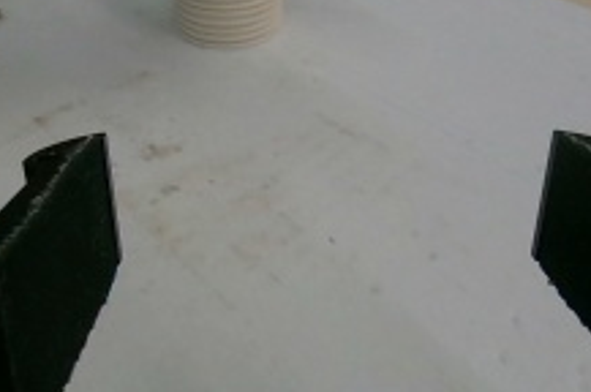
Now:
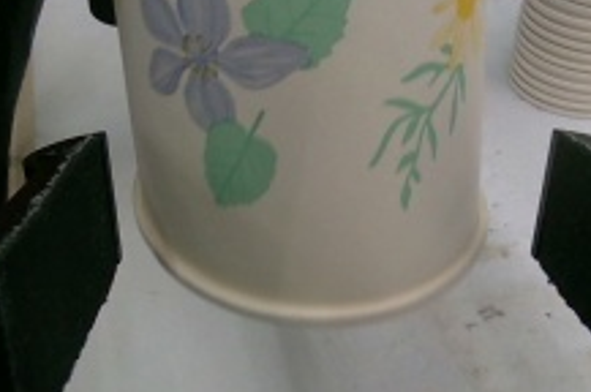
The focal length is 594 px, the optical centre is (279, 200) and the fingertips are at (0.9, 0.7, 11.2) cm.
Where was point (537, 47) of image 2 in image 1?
out of view
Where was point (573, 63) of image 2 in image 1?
[213, 6]
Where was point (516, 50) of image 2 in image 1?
[175, 6]
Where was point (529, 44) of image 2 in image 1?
out of view
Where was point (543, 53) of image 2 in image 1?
[190, 1]
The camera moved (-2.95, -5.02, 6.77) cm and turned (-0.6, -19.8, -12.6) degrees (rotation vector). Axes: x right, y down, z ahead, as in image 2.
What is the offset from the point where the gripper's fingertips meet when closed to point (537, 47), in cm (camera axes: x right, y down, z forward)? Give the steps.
Match in image 1: out of view, so can't triangulate
Depth by eye ≈ 29.5 cm
Right of the camera = (x - centre x) · depth / focal length = (537 - 279) · 29.5 / 594 = 12.8 cm
Down from the camera = (y - centre y) · depth / focal length = (47 - 200) · 29.5 / 594 = -7.6 cm
From the fingertips = (right, down, depth) - fingertips = (12.8, -7.6, 29.5) - (0.9, 0.7, 11.2) = (11.9, -8.3, 18.3) cm
Is that point where the fingertips would close? no
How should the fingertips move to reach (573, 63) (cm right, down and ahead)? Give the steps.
Match in image 1: (213, 6)
Lens distortion: small
Corrected for the turn = (213, 6) rotated by (0.6, 19.8, 12.6) degrees = (467, 5)
Shift in x = 467 - 573 = -106 px
Pixels from centre = 467 - 279 = 188 px
Depth = (focal length · move right - pixels from centre · move ahead) / shift = (594 · (-2.95) - 188 · 6.77) / (-106) = (-1752.3 - 1272.76) / (-106) = -3025.06 / (-106) = 28.5 cm
Right of the camera = (x - centre x) · depth / focal length = (573 - 279) · 28.5 / 594 = 14.1 cm
Down from the camera = (y - centre y) · depth / focal length = (63 - 200) · 28.5 / 594 = -6.6 cm
From the fingertips = (right, down, depth) - fingertips = (14.1, -6.6, 28.5) - (0.9, 0.7, 11.2) = (13.2, -7.3, 17.3) cm
Is that point where the fingertips would close? no
